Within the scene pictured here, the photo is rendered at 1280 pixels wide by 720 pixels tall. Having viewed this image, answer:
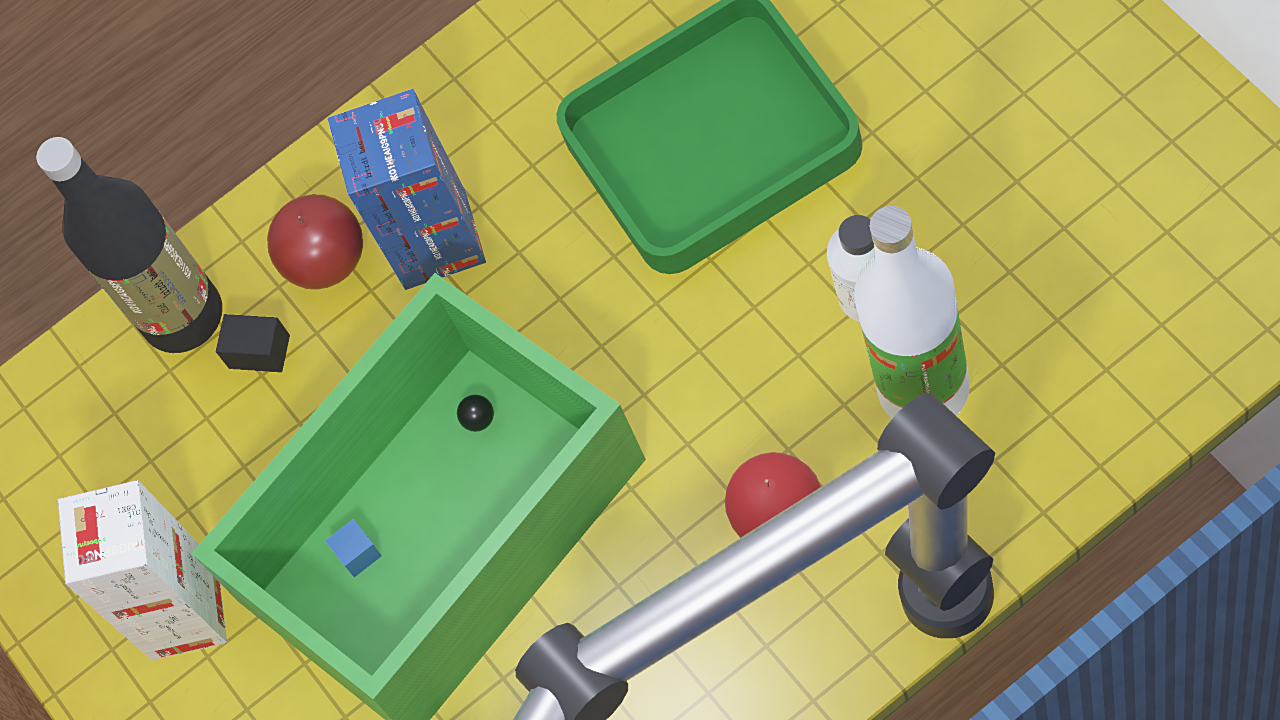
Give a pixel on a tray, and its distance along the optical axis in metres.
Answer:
(709, 132), 2.361 metres

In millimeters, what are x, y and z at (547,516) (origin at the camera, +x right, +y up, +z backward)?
(-73, -124, -2153)

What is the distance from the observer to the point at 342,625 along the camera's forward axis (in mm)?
2237

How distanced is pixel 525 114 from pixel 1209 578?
79.6cm

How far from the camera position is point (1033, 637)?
3.077m

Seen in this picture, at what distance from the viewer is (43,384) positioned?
2.380 m

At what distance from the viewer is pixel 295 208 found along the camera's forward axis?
2.321 meters

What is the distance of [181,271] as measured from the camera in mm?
2280

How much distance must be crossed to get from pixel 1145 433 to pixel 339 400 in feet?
2.128

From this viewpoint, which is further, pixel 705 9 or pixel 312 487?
pixel 705 9

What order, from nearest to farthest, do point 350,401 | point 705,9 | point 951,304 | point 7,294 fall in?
point 951,304, point 350,401, point 705,9, point 7,294

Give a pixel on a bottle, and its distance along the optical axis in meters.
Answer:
[910, 319], 2.040 meters

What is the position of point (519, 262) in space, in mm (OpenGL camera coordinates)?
(-104, 84, -2346)

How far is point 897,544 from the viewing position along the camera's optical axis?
2.064 meters

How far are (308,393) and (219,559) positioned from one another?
22.7 centimetres

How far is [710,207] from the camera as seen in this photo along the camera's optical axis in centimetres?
233.2

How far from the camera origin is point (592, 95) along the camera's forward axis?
93.36 inches

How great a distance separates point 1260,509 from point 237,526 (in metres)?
0.803

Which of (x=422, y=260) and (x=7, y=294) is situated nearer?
(x=422, y=260)
